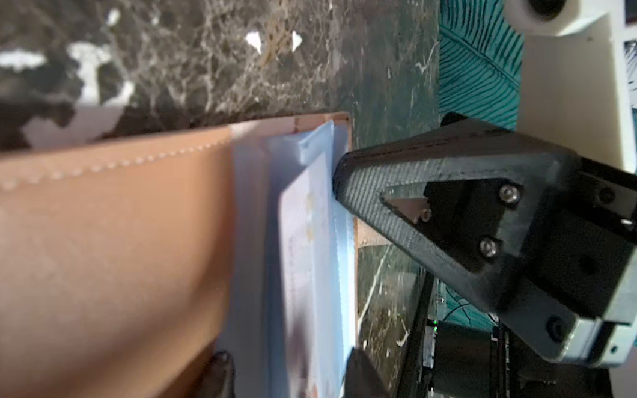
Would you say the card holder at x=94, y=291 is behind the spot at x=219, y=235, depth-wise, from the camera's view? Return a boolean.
false
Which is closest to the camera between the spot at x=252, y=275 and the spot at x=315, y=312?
That would be the spot at x=252, y=275.
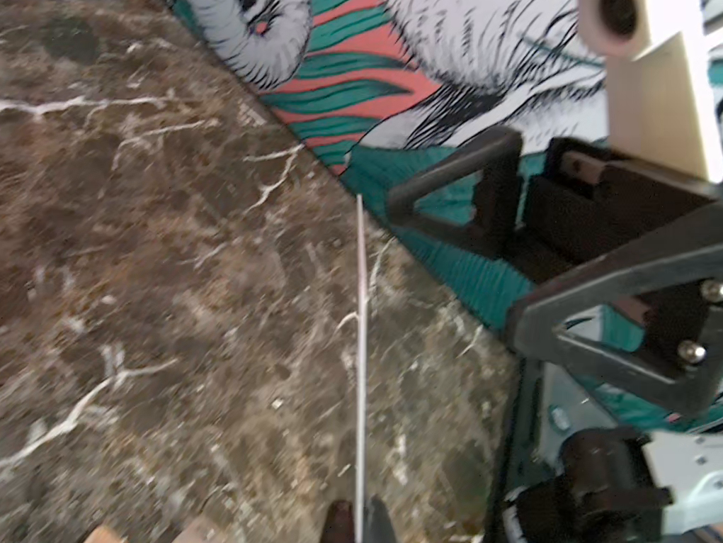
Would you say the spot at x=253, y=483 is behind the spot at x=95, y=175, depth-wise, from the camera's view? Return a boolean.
false
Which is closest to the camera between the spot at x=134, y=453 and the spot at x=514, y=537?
That would be the spot at x=134, y=453.
